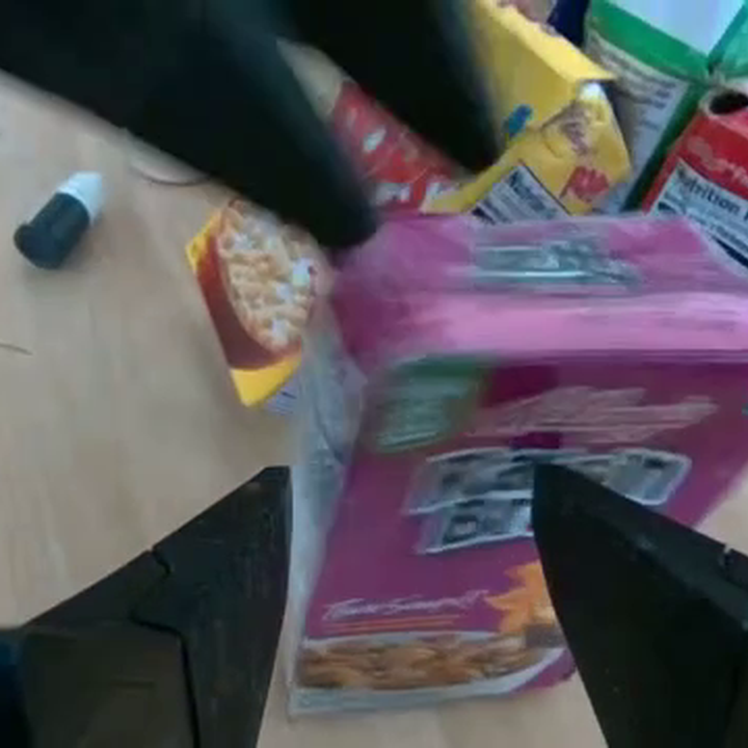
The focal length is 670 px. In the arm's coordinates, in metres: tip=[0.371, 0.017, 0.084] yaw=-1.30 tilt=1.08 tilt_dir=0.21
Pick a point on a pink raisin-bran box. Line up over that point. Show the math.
Pink raisin-bran box: at (562, 341)
Going straight down, the gripper lands at: (411, 491)
Gap right in the picture ≈ 0.016 m
Gap up in the picture ≈ 0.008 m
Picture right, in the arm's axes = (cos(yaw), sin(yaw)) = (cos(-1.30), sin(-1.30)) = (0.267, -0.964)
Picture up, in the arm's axes = (-sin(yaw), cos(yaw)) = (0.964, 0.267)
Move = gap right * picture right + gap up * picture up = 0.016 * (0.267, -0.964) + 0.008 * (0.964, 0.267) = (0.012, -0.013) m
Target = tip + move = (0.371, 0.017) + (0.012, -0.013) = (0.383, 0.004) m
Length of the move = sqrt(0.012^2 + (-0.013)^2) = 0.018 m
Lined up before moving (within 0.02 m)? 0.018 < 0.02, so yes
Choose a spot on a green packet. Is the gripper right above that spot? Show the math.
Green packet: at (682, 44)
Going straight down, the gripper lands at: (411, 491)
Gap right in the picture ≈ 0.069 m
Gap up in the picture ≈ 0.116 m
Picture right, in the arm's axes = (cos(yaw), sin(yaw)) = (cos(-1.30), sin(-1.30)) = (0.267, -0.964)
Picture up, in the arm's axes = (-sin(yaw), cos(yaw)) = (0.964, 0.267)
Move = gap right * picture right + gap up * picture up = 0.069 * (0.267, -0.964) + 0.116 * (0.964, 0.267) = (0.130, -0.036) m
Target = tip + move = (0.371, 0.017) + (0.130, -0.036) = (0.501, -0.019) m
Length of the move = sqrt(0.130^2 + (-0.036)^2) = 0.135 m
Lined up (within 0.02 m)? 0.135 >= 0.02, so no
